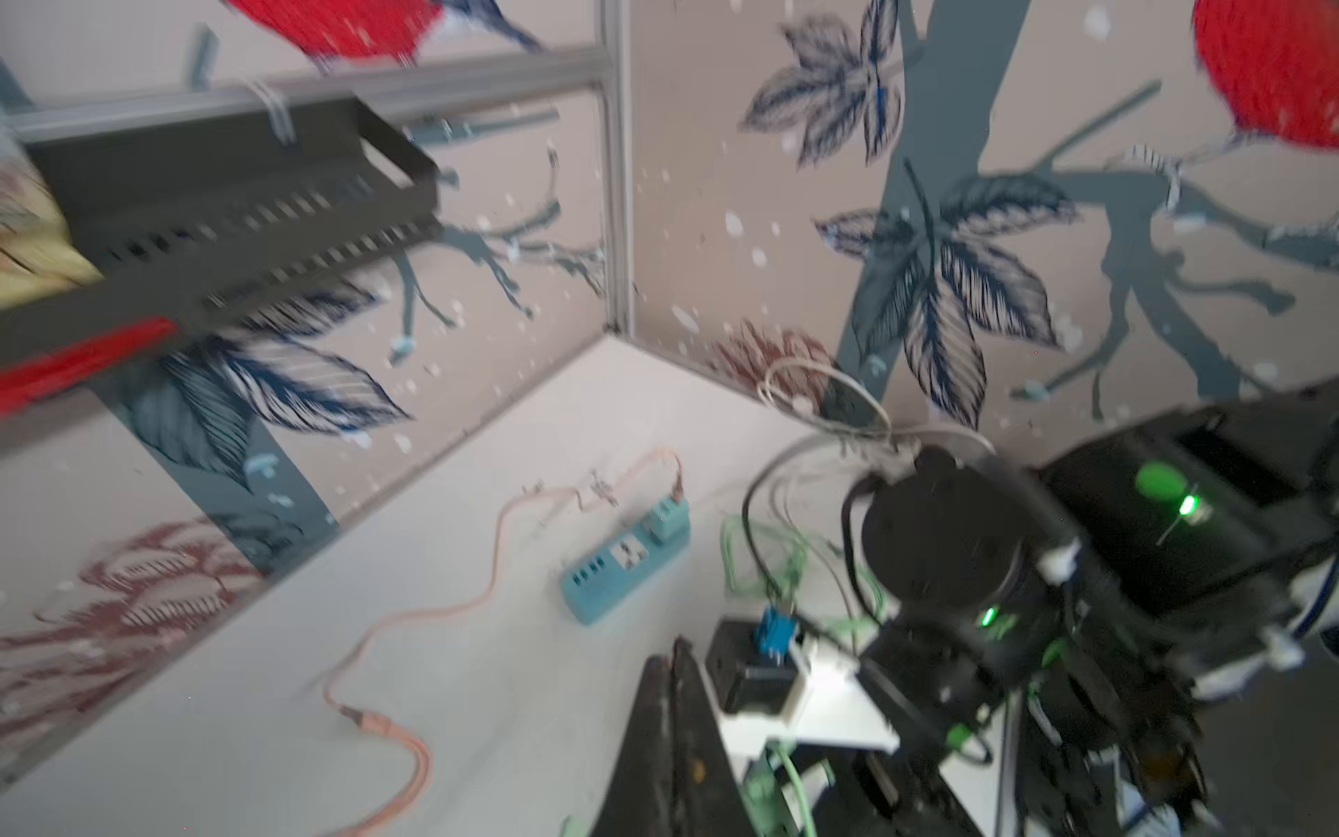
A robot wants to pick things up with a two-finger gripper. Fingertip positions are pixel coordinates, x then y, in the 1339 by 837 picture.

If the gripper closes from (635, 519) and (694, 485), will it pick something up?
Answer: Yes

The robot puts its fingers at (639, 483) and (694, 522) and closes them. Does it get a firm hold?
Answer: No

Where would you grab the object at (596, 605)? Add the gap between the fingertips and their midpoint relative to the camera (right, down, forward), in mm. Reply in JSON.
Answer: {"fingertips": [[600, 545], [652, 596]], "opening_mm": 89, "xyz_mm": [-48, 174, 545]}

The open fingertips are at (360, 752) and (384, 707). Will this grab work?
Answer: Yes

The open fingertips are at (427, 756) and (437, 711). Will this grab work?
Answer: No

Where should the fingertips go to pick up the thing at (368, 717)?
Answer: [[374, 754], [391, 709]]

